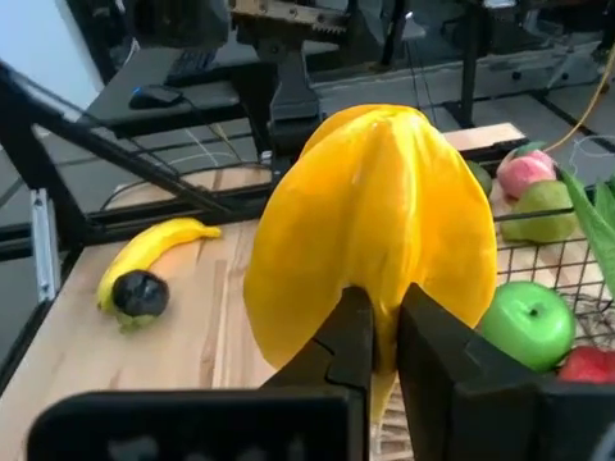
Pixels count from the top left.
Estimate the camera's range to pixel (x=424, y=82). 338.4 centimetres
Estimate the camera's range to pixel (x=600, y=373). 30.0 centimetres
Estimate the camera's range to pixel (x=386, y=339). 9.3 centimetres
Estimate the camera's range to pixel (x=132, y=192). 76.4 centimetres
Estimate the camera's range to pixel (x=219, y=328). 48.7 centimetres
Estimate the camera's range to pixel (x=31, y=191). 59.9 centimetres
